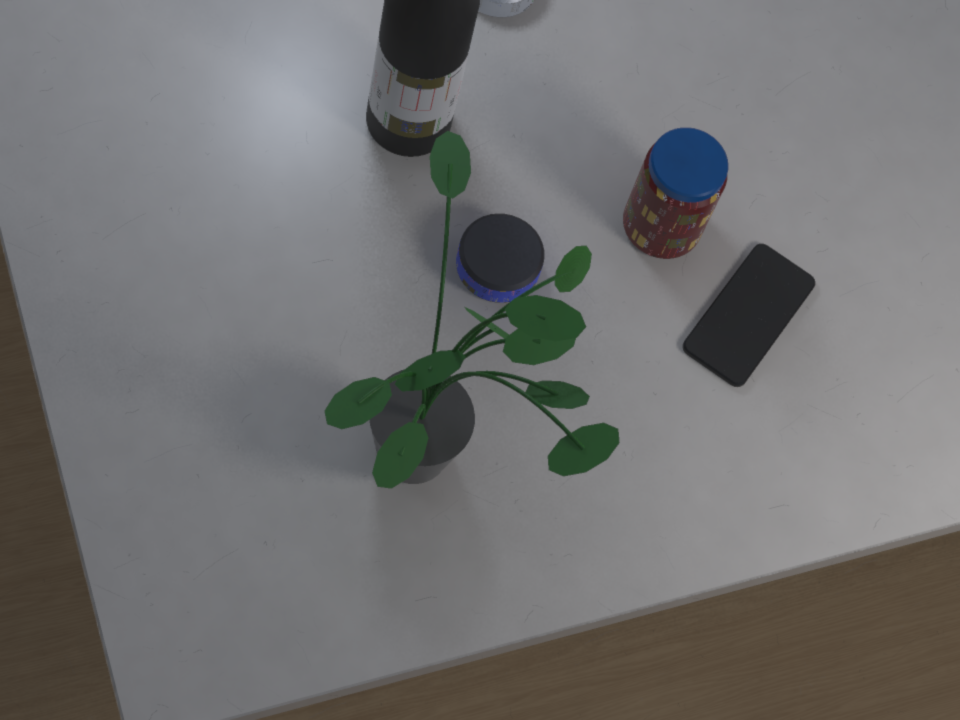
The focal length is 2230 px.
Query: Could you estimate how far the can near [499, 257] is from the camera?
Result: Its depth is about 7.2 ft.
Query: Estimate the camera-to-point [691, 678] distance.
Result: It's roughly 8.9 ft from the lens.
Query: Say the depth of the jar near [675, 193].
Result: I'd say 7.0 ft.
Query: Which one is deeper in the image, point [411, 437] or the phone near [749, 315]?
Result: The phone near [749, 315] sits farther back.
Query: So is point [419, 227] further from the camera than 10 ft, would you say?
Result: no
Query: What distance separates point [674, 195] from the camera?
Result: Roughly 7.0 ft from the viewpoint.
